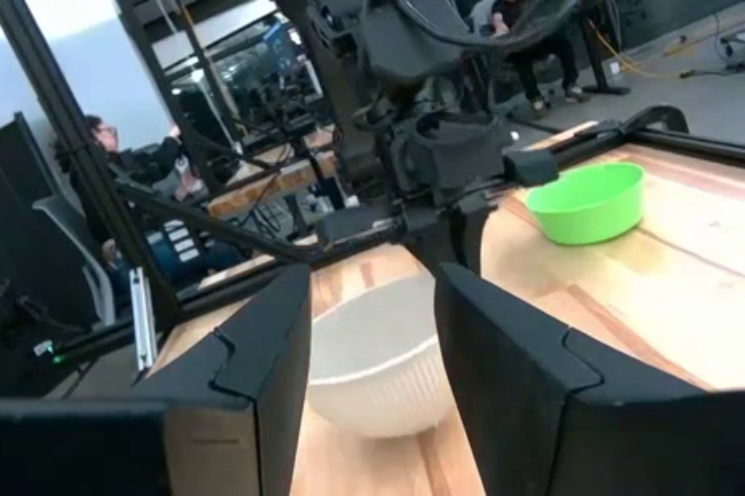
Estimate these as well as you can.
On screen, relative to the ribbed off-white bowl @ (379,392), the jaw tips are higher.
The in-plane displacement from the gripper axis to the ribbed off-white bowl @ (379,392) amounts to 14 mm to the right and 141 mm down.
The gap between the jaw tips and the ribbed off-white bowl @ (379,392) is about 197 mm.
